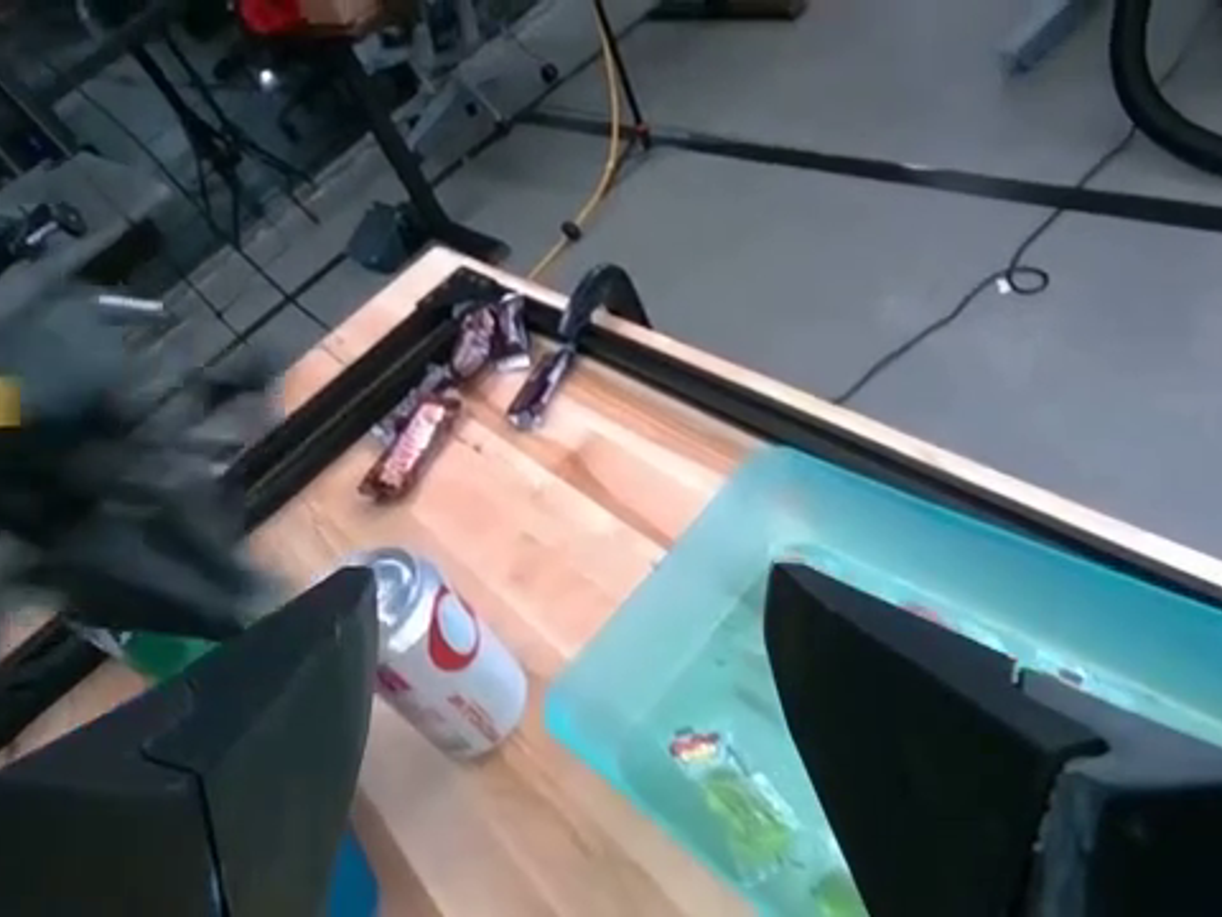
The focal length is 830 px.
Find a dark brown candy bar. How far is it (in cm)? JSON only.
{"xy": [390, 480], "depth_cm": 63.7}
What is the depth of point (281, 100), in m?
3.902
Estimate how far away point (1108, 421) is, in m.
1.388
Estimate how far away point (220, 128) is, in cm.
373.8
